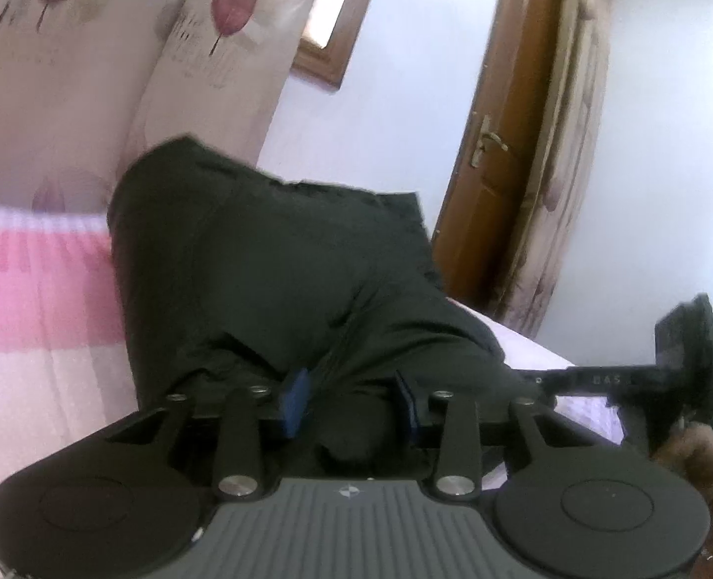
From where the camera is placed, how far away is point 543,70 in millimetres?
1221

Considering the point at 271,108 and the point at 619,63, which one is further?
the point at 619,63

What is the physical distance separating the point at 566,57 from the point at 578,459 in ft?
5.589

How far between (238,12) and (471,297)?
122.5 cm

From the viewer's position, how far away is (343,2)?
58.8cm

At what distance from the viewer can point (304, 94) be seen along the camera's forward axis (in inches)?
25.33

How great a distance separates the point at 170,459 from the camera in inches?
2.58

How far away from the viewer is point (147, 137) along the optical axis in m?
0.457

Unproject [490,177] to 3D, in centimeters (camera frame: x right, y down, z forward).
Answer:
(47.7, -39.8, 120.6)

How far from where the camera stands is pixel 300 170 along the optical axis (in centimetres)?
70.8

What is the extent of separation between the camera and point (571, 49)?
113.6 centimetres

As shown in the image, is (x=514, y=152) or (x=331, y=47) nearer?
(x=331, y=47)

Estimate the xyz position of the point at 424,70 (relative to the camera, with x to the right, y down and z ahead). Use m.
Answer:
(0.177, -0.566, 0.820)

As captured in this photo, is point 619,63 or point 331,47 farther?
point 619,63

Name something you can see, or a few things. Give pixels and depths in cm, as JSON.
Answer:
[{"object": "door", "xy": [506, 158], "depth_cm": 122.5}]

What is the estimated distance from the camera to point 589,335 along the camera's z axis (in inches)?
57.22

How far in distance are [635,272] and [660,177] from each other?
18.98 inches

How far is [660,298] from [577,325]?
441 mm
